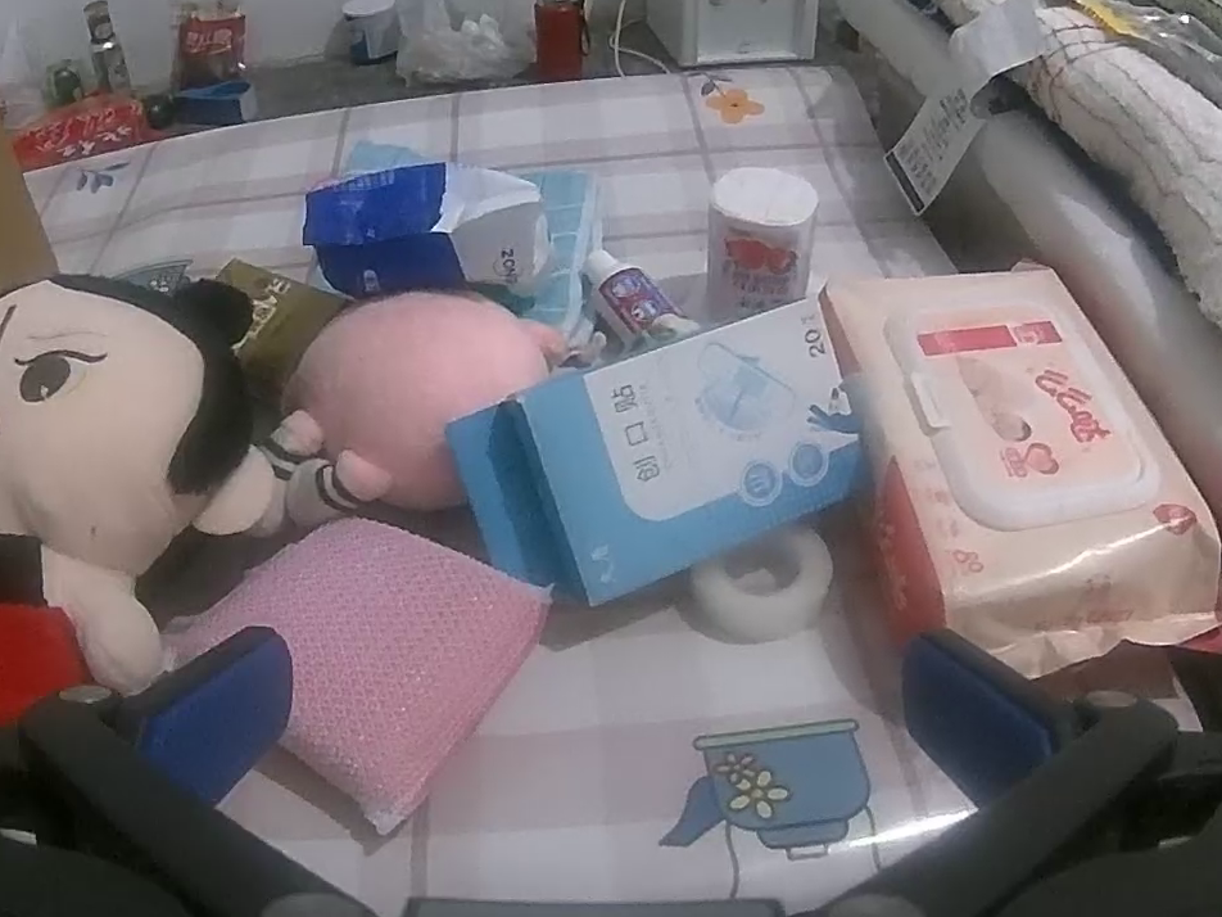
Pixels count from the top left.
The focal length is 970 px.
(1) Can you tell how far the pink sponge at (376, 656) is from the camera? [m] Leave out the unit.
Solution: 0.332
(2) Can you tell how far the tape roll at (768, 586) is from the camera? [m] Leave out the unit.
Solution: 0.349
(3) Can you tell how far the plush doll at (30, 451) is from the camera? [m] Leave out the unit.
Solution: 0.301
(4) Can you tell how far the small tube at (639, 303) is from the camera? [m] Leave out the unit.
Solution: 0.441
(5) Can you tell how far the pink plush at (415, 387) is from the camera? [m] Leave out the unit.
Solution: 0.360
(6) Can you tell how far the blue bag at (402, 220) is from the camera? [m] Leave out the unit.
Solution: 0.368
